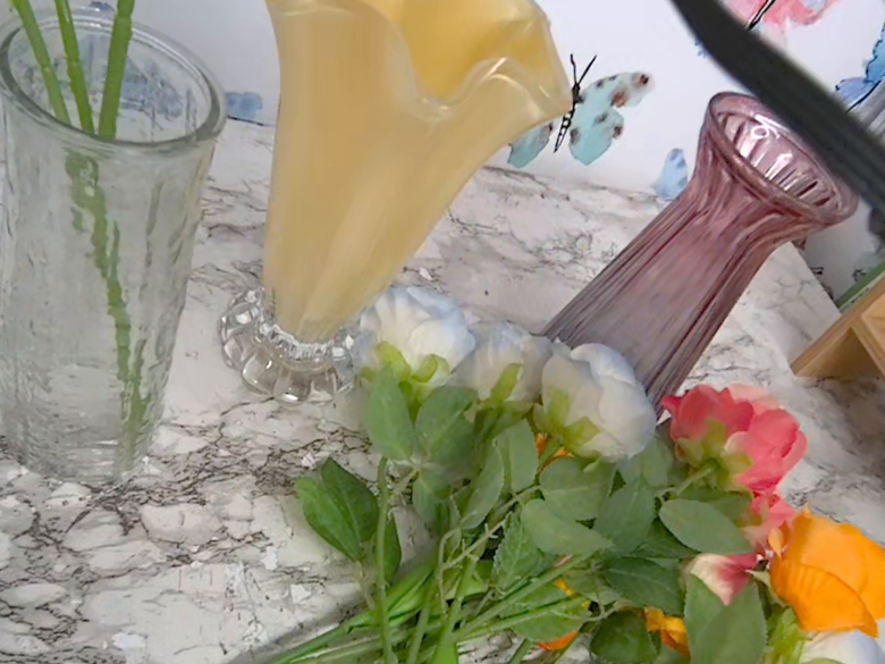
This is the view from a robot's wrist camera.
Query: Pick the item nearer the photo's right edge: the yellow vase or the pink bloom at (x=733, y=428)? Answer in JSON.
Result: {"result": "the pink bloom"}
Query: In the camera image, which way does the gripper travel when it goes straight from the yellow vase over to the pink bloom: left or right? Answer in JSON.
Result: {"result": "right"}
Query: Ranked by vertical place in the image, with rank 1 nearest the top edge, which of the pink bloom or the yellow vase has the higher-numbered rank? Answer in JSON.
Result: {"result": "the pink bloom"}
